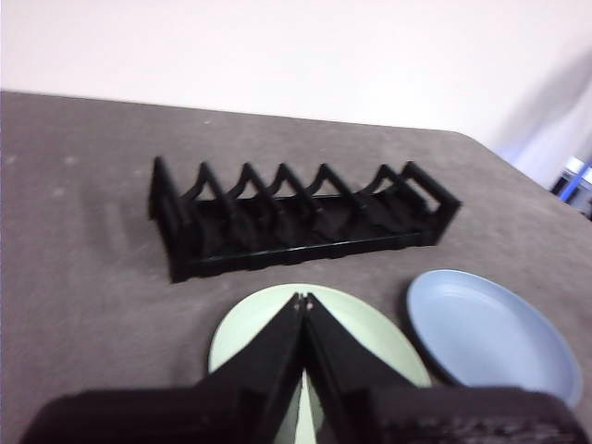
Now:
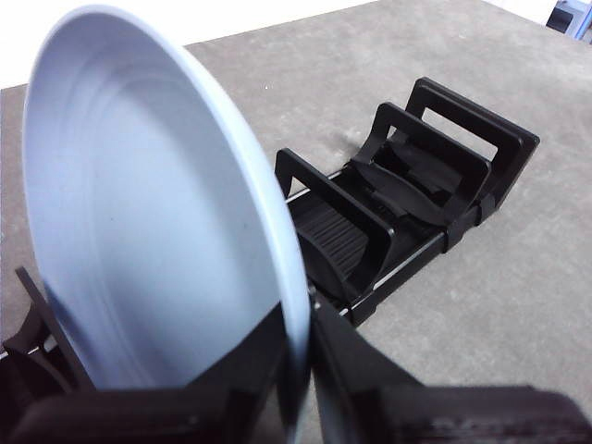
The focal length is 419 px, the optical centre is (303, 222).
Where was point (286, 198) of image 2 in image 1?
[316, 193]
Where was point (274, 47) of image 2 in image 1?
[333, 132]
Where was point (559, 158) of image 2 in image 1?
[489, 237]
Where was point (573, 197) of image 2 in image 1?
[487, 256]
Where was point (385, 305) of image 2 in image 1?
[352, 257]
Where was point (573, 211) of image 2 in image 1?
[483, 261]
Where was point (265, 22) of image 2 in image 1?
[333, 118]
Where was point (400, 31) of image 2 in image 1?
[419, 148]
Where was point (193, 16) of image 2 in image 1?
[291, 100]
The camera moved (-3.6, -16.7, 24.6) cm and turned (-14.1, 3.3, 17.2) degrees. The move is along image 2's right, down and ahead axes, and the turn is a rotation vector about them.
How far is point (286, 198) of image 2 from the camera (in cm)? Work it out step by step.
Match in image 1: (316, 193)
Lens distortion: small
Corrected for the turn = (316, 193) rotated by (14.1, -3.3, -17.2) degrees = (267, 88)
Parallax in y = 88 - 198 = -110 px
Pixels from centre = 88 - 222 = -134 px
Depth = (focal length * move down - pixels from centre * move ahead) / parallax = (419 * (-16.7) - (-134) * 24.6) / (-110) = (-6997.3 - (-3296.4)) / (-110) = -3700.9 / (-110) = 33.6 cm
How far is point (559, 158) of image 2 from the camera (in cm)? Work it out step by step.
Match in image 1: (489, 237)
Lens distortion: small
Corrected for the turn = (489, 237) rotated by (14.1, -3.3, -17.2) degrees = (448, 81)
Parallax in x = 448 - 559 = -111 px
Pixels from centre = 448 - 303 = 145 px
Depth = (focal length * move right - pixels from centre * move ahead) / parallax = (419 * (-3.6) - 145 * 24.6) / (-111) = (-1508.4 - 3567) / (-111) = -5075.4 / (-111) = 45.7 cm
